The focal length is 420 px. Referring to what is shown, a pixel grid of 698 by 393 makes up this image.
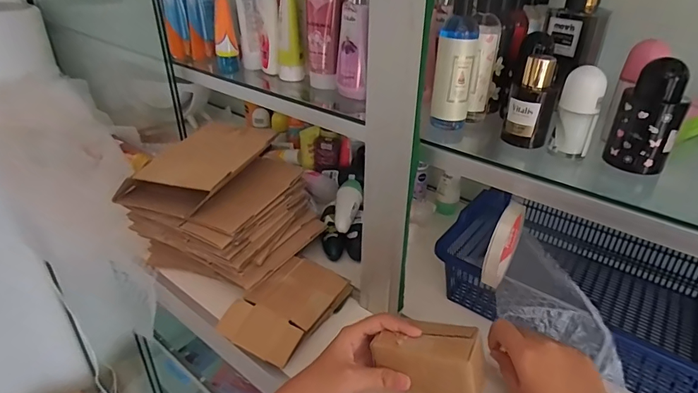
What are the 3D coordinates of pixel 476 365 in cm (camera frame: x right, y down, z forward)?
(12.2, 16.1, 39.7)

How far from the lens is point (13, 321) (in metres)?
1.147

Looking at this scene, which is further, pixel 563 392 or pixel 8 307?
pixel 8 307

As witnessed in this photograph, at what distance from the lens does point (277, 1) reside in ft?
1.954

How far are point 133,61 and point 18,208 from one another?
418mm

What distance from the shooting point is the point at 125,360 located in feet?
4.630

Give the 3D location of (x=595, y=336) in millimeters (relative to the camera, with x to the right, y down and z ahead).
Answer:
(255, 144, 421)

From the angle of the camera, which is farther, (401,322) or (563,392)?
(401,322)

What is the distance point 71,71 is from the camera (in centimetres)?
108.3

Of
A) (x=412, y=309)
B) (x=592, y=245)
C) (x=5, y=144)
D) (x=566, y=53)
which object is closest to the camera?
(x=566, y=53)

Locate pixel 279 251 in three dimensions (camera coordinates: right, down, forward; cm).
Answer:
(-9.7, 7.7, 59.6)

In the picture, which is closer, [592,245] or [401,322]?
[401,322]

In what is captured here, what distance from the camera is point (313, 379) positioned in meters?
0.412

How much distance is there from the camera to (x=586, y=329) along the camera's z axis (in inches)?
16.80

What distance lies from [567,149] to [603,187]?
0.180 ft

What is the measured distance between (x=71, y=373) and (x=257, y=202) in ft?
3.671

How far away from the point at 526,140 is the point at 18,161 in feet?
2.962

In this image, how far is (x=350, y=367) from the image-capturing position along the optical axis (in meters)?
0.412

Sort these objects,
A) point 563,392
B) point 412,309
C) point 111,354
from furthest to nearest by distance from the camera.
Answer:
point 111,354 > point 412,309 > point 563,392

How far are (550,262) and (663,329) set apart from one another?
0.201 meters

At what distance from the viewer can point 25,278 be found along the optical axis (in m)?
1.091

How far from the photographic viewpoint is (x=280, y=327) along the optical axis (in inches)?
19.34

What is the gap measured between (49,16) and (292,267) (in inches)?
35.87
